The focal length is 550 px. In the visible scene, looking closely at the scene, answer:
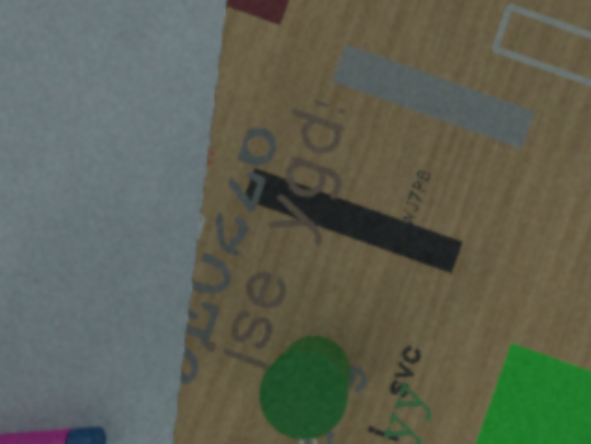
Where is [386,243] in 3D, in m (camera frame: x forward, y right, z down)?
(0.251, 0.043, 0.010)

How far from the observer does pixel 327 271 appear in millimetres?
253

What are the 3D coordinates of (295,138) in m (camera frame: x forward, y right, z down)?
(0.260, 0.001, -0.038)

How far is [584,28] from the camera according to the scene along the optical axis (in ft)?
0.81

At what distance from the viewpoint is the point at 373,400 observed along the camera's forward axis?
245 millimetres

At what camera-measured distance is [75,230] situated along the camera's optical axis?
26.8cm

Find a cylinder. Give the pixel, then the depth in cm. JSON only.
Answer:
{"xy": [306, 388], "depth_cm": 20.0}

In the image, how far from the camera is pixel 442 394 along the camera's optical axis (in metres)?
0.24

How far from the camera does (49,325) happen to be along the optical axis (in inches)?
10.44

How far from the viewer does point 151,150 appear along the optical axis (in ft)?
0.88

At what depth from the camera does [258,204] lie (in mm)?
260
